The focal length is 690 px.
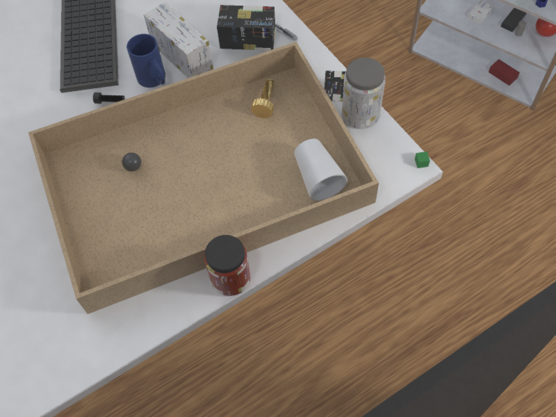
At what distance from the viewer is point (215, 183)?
4.683ft

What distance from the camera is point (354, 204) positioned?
1.364 metres

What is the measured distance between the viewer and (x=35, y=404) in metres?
1.216

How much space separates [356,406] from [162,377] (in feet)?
1.916

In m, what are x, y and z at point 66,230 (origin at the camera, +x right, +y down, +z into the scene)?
(-0.420, 0.043, 1.373)

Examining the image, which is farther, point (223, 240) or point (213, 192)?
point (213, 192)

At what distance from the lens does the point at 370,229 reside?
2304 mm

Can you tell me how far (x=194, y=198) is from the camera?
1411mm

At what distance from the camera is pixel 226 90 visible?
154.8 centimetres

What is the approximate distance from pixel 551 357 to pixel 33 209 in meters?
1.536

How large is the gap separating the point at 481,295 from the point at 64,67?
55.32 inches

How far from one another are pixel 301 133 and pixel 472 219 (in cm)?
104.0

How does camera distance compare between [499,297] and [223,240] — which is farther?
[499,297]

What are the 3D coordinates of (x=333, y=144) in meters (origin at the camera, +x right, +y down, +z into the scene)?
(0.117, -0.135, 1.464)

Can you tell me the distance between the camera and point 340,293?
219.5 centimetres

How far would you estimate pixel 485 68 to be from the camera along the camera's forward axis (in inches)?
102.97

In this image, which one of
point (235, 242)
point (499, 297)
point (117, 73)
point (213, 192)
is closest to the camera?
point (235, 242)

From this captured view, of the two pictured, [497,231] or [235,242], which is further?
[497,231]

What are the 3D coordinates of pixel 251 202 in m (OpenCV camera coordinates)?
(-0.053, -0.012, 1.401)

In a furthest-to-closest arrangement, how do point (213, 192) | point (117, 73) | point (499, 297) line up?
point (499, 297) > point (117, 73) > point (213, 192)

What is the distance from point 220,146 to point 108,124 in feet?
0.808

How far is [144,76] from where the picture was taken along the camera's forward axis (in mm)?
1532

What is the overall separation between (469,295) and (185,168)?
1.135 meters
